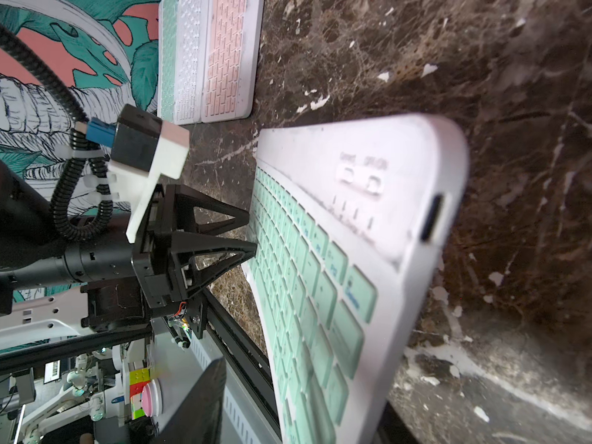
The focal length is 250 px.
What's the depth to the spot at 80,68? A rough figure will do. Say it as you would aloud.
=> fifty-two centimetres
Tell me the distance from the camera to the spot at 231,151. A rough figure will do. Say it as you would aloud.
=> thirty-three centimetres
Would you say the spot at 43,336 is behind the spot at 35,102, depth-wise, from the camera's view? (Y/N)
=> N
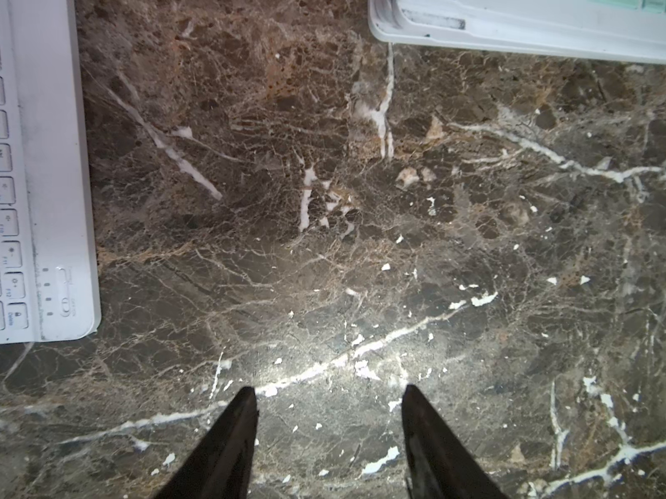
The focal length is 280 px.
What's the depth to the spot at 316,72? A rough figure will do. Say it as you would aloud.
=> eighteen centimetres
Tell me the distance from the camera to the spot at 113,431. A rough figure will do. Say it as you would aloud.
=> eighteen centimetres
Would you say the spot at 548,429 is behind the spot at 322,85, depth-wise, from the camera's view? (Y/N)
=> Y
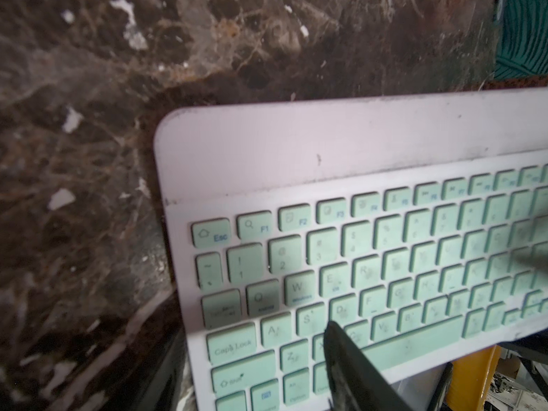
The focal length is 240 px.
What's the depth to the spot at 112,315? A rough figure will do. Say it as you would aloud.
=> seven centimetres
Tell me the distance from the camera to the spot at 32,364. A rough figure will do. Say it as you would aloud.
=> six centimetres
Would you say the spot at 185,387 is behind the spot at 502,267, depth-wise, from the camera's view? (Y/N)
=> N
